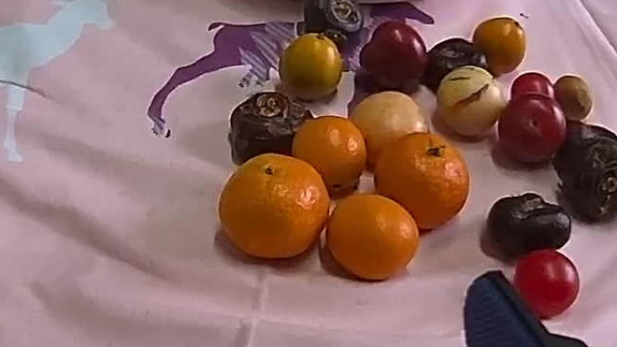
Left/right direction to push the tan round fruit near (471, 99) to the orange near (274, 201): left.
Considering only the image's vertical axis, the way the tan round fruit near (471, 99) lies from the orange near (274, 201) is up.
